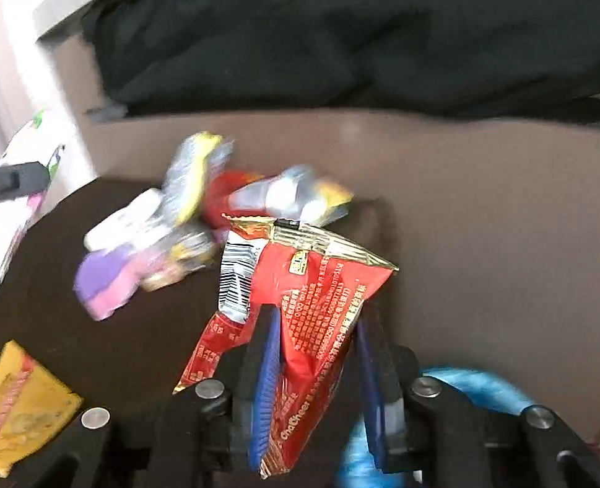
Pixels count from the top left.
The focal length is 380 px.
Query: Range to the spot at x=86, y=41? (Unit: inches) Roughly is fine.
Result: around 16 in
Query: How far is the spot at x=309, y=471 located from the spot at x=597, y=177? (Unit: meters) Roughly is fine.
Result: around 0.35 m
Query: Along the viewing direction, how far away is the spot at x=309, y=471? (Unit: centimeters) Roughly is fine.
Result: around 30 cm
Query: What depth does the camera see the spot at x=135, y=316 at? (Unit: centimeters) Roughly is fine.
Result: around 31 cm
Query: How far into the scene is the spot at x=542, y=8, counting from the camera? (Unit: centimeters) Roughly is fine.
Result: around 18 cm
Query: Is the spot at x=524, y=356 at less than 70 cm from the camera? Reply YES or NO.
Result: YES
